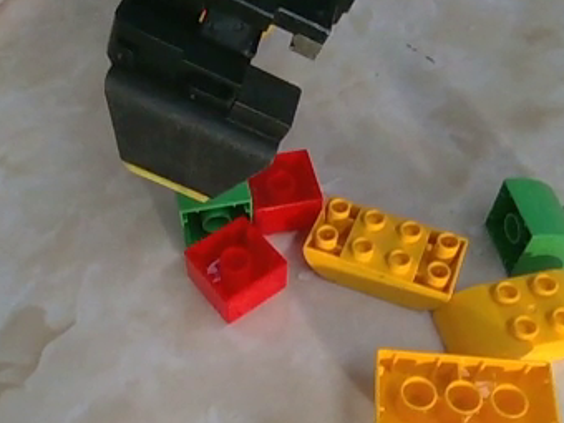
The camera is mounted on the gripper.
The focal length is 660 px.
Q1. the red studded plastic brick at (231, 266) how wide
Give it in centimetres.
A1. It's about 3.5 cm across.

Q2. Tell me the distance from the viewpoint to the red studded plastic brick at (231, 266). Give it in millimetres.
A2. About 274 mm.

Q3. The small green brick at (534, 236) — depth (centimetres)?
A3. That's 26.1 cm.

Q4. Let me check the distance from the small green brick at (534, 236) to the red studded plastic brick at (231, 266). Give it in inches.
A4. About 4.8 in.

